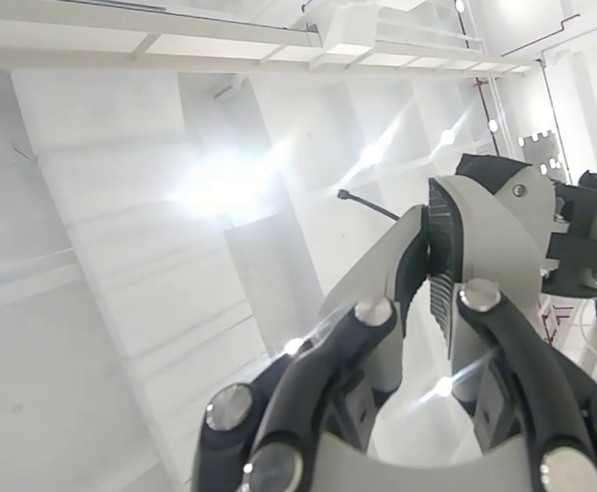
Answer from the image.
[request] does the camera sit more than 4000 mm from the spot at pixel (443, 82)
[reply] yes
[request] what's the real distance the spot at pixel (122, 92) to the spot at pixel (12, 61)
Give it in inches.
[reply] 30.8 in
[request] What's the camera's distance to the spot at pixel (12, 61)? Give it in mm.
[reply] 3606 mm
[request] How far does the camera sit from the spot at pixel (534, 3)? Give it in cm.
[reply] 543.4 cm
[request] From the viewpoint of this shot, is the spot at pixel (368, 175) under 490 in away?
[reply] yes
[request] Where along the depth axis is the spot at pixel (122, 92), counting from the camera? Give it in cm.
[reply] 423.9 cm
